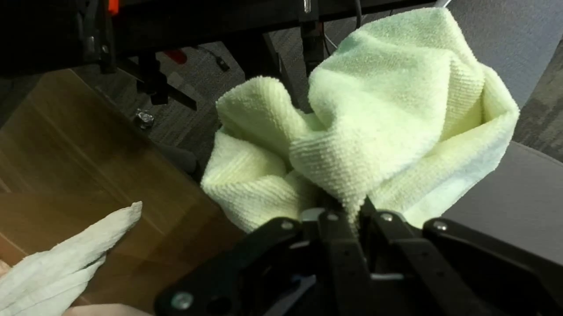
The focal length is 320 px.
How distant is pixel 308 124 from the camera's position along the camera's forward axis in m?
0.154

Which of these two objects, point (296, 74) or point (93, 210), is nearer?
point (93, 210)

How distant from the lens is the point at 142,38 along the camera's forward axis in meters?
0.368

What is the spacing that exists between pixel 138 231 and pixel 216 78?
97.1 cm

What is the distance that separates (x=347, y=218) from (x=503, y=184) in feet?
2.299

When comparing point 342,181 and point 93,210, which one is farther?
point 93,210

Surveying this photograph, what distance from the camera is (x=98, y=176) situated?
0.653 metres

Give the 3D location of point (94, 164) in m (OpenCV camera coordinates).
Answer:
(-0.384, 0.010, 0.657)

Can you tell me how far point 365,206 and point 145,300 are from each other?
37.4cm

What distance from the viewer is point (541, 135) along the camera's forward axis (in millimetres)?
1225

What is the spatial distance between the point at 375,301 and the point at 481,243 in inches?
2.21

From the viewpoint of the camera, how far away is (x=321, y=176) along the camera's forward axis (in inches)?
5.49

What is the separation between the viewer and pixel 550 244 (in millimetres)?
651

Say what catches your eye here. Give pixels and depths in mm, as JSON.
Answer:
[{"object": "backrest", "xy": [506, 197], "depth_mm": 674}]

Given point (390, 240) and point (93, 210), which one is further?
point (93, 210)

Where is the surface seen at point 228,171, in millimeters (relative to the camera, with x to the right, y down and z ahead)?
(-26, 6, 155)

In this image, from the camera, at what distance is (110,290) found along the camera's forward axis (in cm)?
38.9

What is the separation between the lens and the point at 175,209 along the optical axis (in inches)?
24.45
